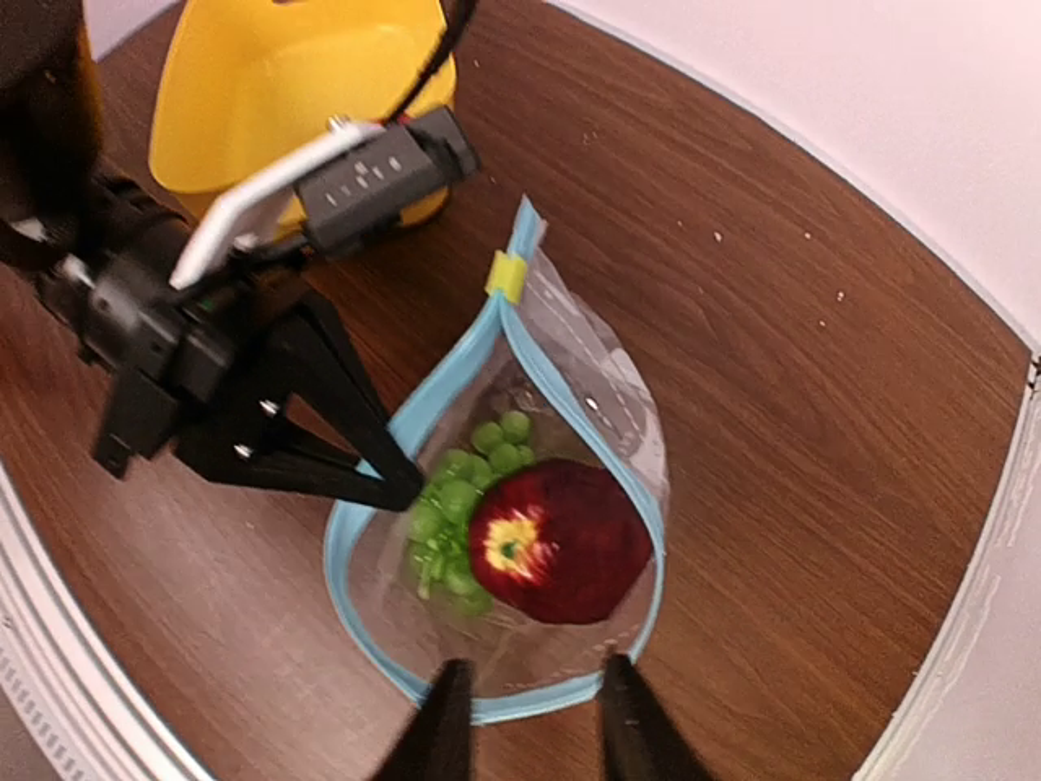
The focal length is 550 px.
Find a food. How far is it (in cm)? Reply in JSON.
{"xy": [558, 532], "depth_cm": 18.2}
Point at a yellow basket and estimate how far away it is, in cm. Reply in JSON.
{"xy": [257, 74], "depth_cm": 44.5}
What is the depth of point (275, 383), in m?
0.155
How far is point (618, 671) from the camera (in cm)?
8.3
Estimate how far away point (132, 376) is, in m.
0.124
